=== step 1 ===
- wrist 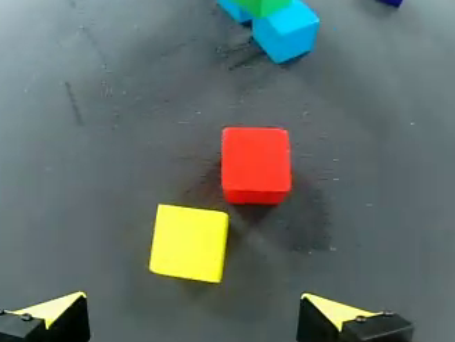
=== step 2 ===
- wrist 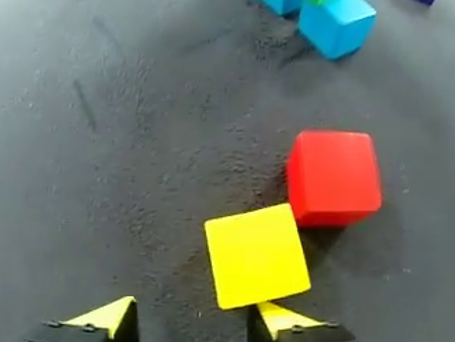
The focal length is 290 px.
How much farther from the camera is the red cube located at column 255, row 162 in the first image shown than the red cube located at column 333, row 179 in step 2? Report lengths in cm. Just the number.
3.5

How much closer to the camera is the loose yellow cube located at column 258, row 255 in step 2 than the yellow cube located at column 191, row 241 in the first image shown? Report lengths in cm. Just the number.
3.4

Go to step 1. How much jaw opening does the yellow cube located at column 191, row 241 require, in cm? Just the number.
3.4

